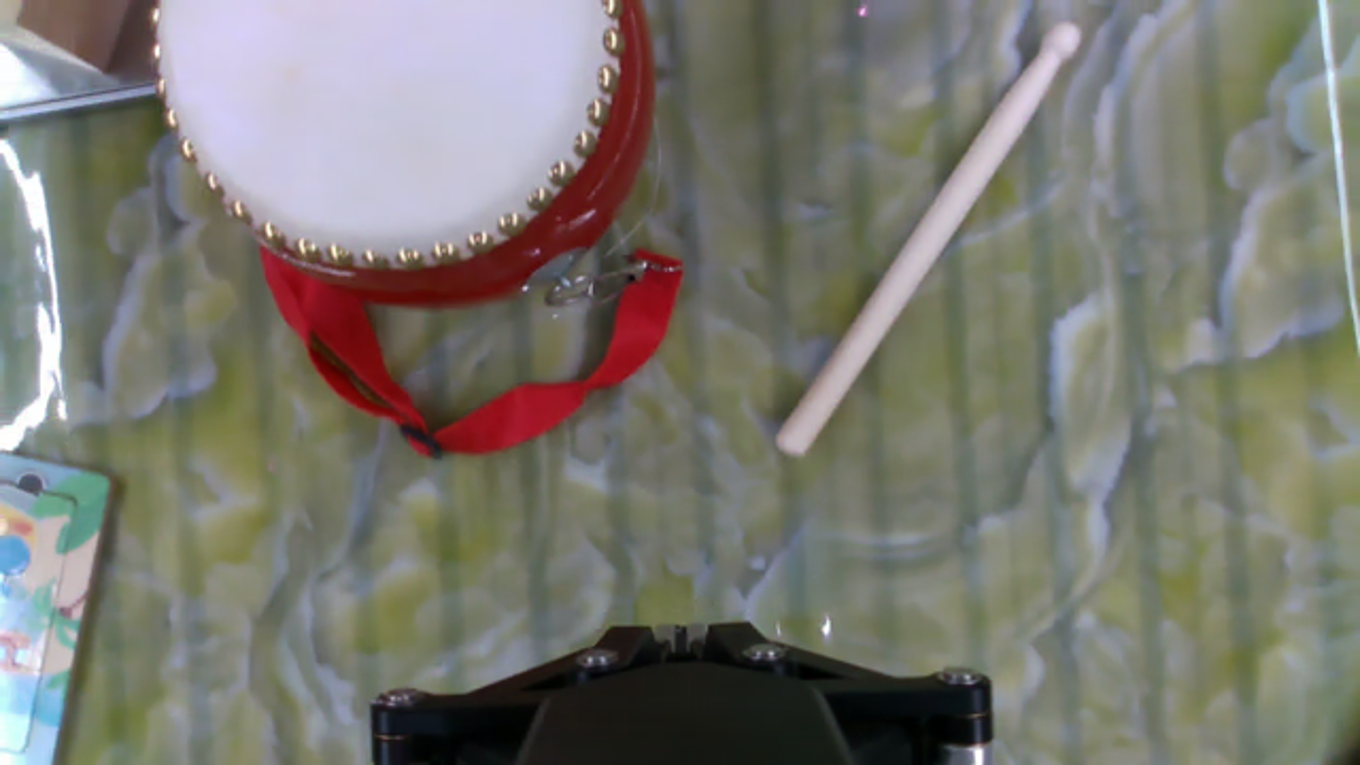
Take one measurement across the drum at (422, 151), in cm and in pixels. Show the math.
Actual span ≈ 16.7 cm
Opposite edges: (183, 151), (644, 151)
Apparent span = 644 − 183 = 461 px
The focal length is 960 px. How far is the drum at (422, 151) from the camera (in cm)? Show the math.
Depth = focal length × actual span ÷ apparent span = 960 × 16.7 ÷ 461 = 34.8 cm
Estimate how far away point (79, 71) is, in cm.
43.8
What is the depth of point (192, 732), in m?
0.451
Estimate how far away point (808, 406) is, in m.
0.435
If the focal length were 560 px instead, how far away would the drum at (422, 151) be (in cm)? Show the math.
Depth = focal length × actual span ÷ apparent span = 560 × 16.7 ÷ 461 = 20.3 cm
